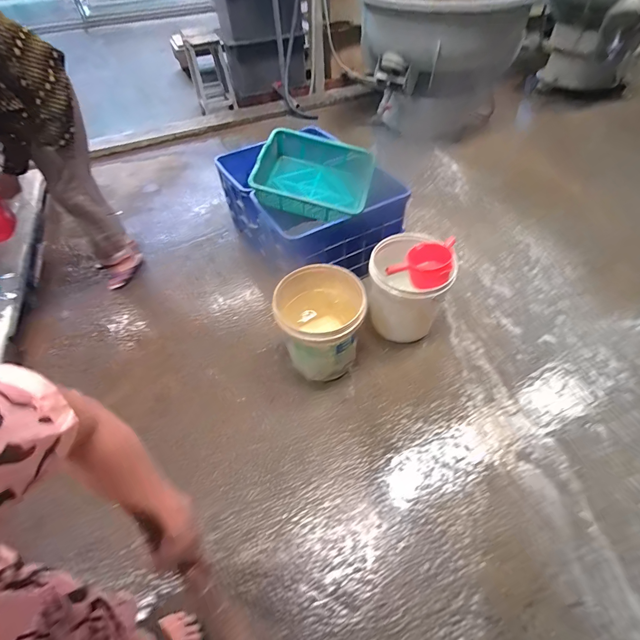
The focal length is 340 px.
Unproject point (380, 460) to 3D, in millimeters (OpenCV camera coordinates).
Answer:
(203, 471, 1134)

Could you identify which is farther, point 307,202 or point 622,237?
point 622,237

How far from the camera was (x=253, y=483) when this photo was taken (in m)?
1.098

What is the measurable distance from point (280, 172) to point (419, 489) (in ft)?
4.603

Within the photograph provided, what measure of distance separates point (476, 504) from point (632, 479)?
492 millimetres

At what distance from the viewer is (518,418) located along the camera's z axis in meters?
1.205

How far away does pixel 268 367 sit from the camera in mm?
1349

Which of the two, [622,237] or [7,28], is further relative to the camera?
[622,237]

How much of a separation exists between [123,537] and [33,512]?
0.265 metres

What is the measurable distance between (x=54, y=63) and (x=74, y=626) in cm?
166.2

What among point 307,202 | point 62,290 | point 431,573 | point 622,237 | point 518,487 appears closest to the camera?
point 431,573

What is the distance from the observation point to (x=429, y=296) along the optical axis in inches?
45.95

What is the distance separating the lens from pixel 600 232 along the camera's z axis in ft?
6.653

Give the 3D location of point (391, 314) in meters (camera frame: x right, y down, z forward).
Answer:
(0.273, -0.021, 1.288)

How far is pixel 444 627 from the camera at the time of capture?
87.5cm

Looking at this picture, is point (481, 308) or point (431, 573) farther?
point (481, 308)

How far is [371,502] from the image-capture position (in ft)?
3.427

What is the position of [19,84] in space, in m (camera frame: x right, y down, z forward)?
(-1.001, -0.786, 1.130)

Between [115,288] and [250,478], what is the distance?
3.947 ft

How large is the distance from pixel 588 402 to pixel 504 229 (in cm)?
104.8

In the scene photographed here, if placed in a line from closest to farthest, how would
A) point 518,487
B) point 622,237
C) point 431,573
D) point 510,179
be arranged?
point 431,573
point 518,487
point 622,237
point 510,179

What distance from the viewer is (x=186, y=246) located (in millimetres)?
1916

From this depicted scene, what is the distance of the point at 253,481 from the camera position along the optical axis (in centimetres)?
110.2
